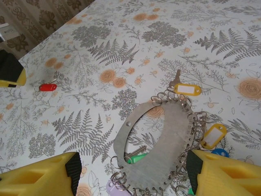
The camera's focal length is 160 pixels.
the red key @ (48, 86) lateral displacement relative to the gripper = Left 0.214 metres.
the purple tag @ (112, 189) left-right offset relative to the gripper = Left 0.030 metres.
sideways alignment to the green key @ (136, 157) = Right 0.008 metres.
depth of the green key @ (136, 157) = 0.259 metres.
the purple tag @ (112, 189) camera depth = 0.242 metres.
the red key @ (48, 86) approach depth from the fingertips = 0.315 metres.
